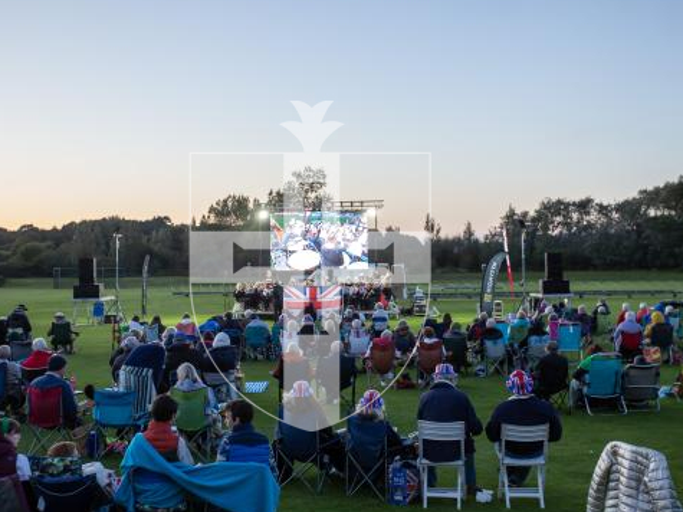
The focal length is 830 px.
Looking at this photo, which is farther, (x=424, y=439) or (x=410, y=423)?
(x=410, y=423)

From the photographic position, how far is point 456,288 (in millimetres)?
44540

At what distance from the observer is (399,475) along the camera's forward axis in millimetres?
6959

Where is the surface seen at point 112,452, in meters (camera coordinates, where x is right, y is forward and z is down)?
(-2.43, 8.65, 2.08)

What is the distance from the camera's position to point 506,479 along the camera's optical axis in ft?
23.1

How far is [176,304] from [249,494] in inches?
1275

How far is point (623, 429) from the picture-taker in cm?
997

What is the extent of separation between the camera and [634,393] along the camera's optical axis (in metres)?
11.1

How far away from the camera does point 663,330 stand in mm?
15575

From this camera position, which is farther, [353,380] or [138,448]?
[353,380]

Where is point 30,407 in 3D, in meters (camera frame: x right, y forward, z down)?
(-3.12, 8.17, 1.53)

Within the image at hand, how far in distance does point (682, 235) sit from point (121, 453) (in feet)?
233

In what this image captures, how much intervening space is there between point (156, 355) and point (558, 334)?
9.07 metres

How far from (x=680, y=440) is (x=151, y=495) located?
249 inches

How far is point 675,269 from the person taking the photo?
228ft

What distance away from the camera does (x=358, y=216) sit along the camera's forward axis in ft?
118

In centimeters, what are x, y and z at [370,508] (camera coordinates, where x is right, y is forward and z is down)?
(24, 680, 208)

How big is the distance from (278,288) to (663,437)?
2132 centimetres

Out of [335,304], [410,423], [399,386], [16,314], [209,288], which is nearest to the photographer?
[410,423]

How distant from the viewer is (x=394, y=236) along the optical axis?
46.4 m

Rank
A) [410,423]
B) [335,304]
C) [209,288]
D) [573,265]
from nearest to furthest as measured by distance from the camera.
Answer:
[410,423] < [335,304] < [209,288] < [573,265]

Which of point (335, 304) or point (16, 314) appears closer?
point (16, 314)

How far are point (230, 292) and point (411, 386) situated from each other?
2954 cm
